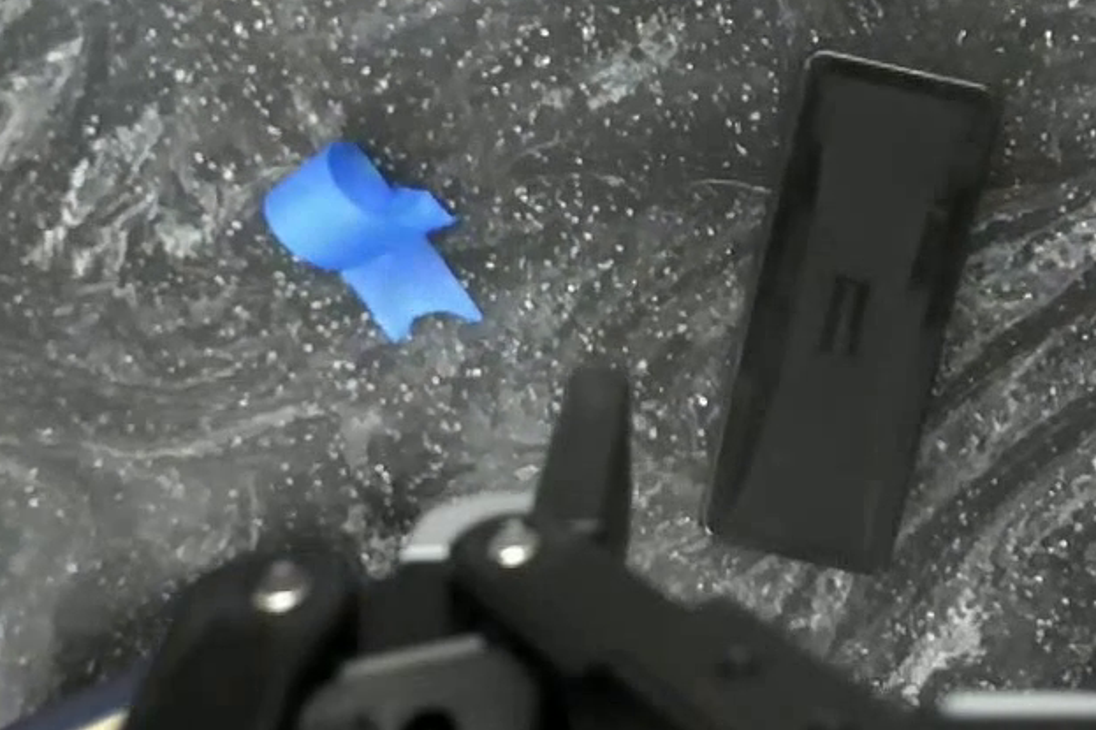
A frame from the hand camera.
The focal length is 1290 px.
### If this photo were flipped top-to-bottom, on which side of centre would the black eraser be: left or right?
right

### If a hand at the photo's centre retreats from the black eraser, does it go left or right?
left

